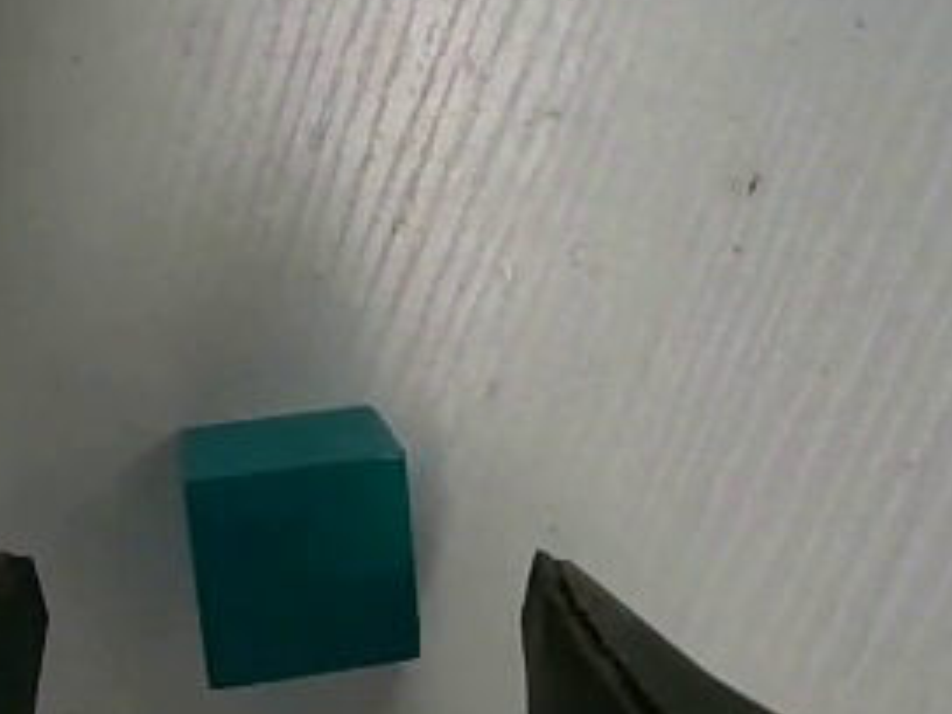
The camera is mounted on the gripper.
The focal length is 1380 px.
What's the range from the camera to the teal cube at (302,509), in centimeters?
About 15.1cm from the camera.

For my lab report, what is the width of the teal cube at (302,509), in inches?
0.9in or so.

